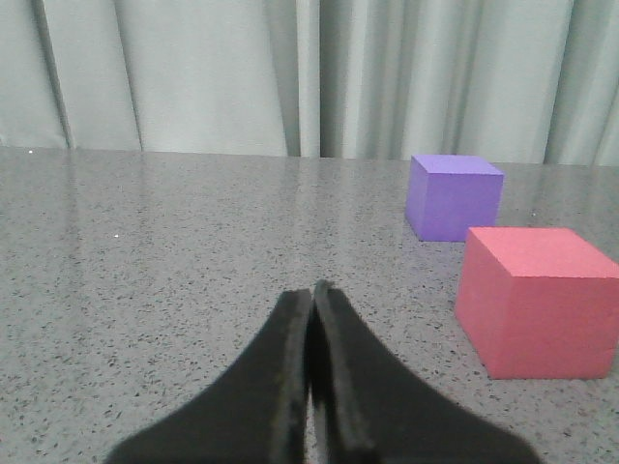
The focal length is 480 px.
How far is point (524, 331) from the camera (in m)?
0.233
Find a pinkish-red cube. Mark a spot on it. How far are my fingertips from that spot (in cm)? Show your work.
Where the fingertips would meet: pixel (308, 347), depth ~ 11.6 cm
Pinkish-red cube: pixel (538, 302), depth ~ 22.7 cm
Forward = object depth - fingertip depth = 22.7 - 11.6 = 11.1 cm
Right of the fingertips ~ 10.8 cm
Down from the fingertips ~ 1.0 cm
Distance = sqrt(forward**2 + right**2 + down**2) = sqrt(11.1**2 + 10.8**2 + 1.0**2) = 15.5 cm
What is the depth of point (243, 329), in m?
0.276
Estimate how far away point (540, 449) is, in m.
0.203
